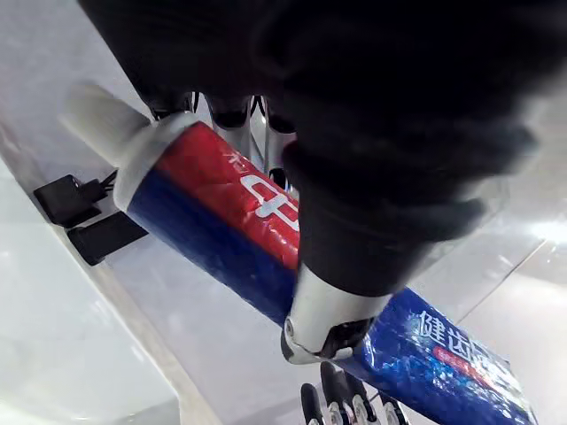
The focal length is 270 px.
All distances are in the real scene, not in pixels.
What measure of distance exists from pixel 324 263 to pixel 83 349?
0.969 feet

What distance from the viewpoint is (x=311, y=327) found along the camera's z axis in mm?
79

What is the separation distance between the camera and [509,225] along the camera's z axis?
67.9 cm

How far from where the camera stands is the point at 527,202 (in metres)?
0.70

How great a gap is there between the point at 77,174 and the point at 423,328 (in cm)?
39.9

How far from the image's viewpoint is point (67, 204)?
0.852ft

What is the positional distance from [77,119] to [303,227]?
0.260ft

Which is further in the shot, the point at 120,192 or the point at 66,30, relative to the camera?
the point at 66,30

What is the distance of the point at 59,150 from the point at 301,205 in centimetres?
39.0

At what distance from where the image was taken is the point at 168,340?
389mm

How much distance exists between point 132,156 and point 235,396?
470 mm

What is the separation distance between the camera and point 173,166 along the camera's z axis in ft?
0.29

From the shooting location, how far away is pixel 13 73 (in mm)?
299

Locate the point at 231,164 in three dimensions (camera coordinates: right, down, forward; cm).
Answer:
(-2.2, -2.1, 10.0)

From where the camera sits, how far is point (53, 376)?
9.33 inches

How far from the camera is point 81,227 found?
0.28 meters

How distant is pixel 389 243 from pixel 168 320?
0.41m

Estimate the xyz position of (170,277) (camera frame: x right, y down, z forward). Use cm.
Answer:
(-17.2, 8.2, 38.6)

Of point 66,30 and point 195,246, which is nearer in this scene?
point 195,246

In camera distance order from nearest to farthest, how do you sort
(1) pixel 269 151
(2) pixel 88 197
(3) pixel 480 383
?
(3) pixel 480 383
(1) pixel 269 151
(2) pixel 88 197

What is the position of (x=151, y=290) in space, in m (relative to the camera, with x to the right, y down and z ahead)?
(-0.194, 0.098, 0.377)

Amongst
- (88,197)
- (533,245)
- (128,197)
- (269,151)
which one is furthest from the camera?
(533,245)

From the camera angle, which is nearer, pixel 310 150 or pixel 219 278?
pixel 310 150
